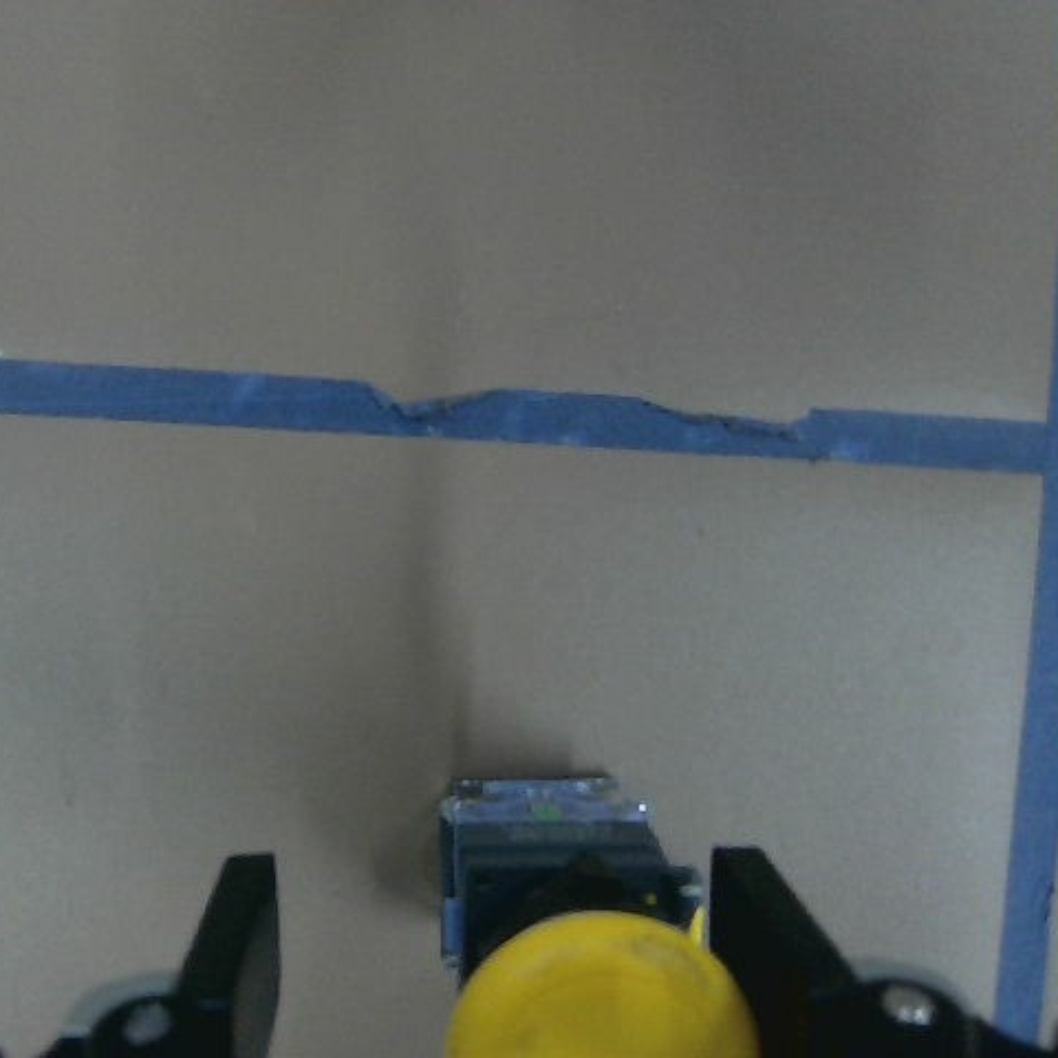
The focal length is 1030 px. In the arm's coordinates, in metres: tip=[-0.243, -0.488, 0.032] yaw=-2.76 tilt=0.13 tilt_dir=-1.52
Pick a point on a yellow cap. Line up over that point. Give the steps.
Yellow cap: pixel (589, 981)
Going straight down, the gripper lands at: (489, 898)
Error right in the picture ≈ 0.007 m
Error up in the picture ≈ 0.004 m
Picture right, in the arm's axes = (cos(yaw), sin(yaw)) = (cos(-2.76), sin(-2.76)) = (-0.928, -0.372)
Picture up, in the arm's axes = (-sin(yaw), cos(yaw)) = (0.372, -0.928)
Move = error right × picture right + error up × picture up = 0.007 × (-0.928, -0.372) + 0.004 × (0.372, -0.928) = (-0.005, -0.006) m
Target = tip + move = (-0.243, -0.488) + (-0.005, -0.006) = (-0.248, -0.494) m
Length of the move = √((-0.005)² + (-0.006)²) = 0.008 m
Lined up already (within 0.02 m)? 0.008 < 0.02, so yes
